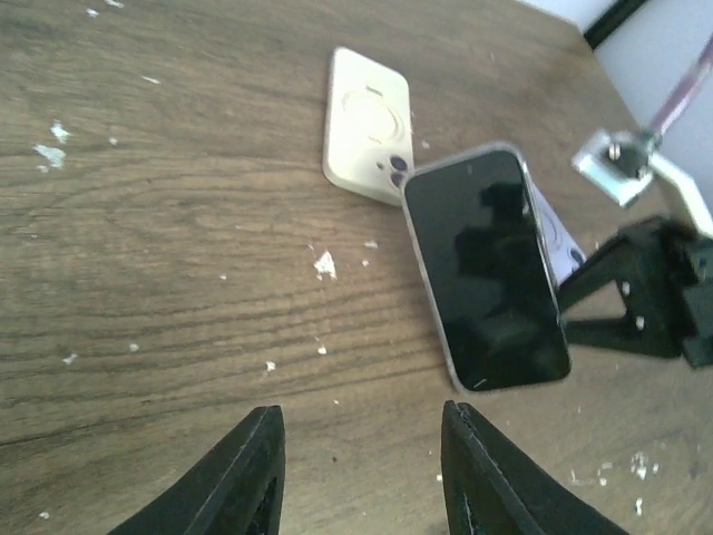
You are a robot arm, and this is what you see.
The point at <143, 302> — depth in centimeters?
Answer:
22.2
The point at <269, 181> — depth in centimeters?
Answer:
29.5
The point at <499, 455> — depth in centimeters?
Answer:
6.9
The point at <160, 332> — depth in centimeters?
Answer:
22.0
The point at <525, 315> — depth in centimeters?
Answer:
26.4
